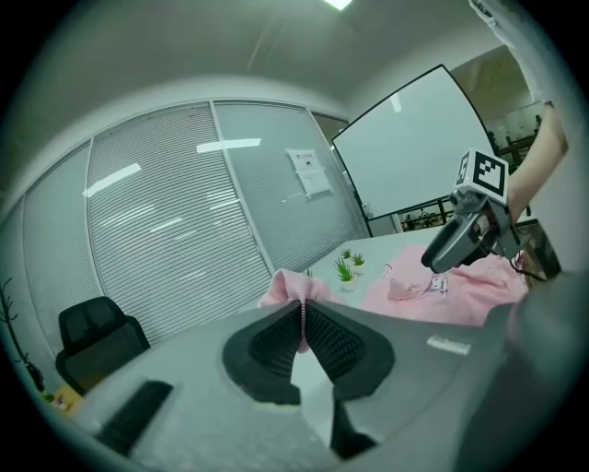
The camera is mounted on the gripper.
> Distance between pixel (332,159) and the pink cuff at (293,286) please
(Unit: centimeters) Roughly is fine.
163 cm
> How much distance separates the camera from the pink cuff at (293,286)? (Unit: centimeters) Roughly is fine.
12 cm
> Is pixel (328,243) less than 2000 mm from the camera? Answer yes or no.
yes
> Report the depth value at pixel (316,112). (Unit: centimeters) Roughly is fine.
149 cm
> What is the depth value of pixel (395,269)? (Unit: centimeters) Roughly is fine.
47 cm
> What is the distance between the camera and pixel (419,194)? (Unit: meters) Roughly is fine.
0.86 m
